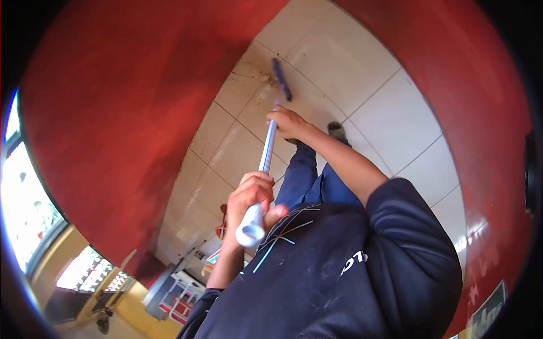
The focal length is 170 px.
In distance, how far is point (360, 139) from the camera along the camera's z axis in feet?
3.483

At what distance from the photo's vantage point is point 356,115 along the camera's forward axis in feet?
3.406

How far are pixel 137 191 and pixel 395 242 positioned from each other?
1.581 m

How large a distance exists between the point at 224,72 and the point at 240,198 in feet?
4.036

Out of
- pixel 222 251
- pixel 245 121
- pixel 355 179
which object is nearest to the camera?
pixel 222 251

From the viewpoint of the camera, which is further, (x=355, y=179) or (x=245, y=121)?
(x=245, y=121)

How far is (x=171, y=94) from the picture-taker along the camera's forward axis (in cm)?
78.8

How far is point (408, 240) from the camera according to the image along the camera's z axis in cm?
14.5

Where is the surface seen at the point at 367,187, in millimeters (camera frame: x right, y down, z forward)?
(217, 31, 350)

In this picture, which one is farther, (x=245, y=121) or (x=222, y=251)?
(x=245, y=121)

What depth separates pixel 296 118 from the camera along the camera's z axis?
0.447 meters

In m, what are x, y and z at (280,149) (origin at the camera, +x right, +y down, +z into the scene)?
(0.067, -0.178, 1.291)

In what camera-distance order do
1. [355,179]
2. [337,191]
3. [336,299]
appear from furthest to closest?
[337,191], [355,179], [336,299]

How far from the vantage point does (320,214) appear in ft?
1.050

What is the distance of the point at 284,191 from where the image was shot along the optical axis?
2.318ft

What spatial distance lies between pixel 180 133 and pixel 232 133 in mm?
2979

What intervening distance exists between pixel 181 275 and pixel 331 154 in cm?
297.0

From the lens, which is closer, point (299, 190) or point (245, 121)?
point (299, 190)

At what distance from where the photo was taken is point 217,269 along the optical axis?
304 millimetres

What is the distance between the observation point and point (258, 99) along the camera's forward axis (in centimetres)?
120.8

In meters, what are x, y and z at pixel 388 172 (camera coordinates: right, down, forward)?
(0.887, -0.013, 1.108)

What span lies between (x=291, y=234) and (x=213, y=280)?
0.659 ft

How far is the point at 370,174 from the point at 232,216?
30.2cm
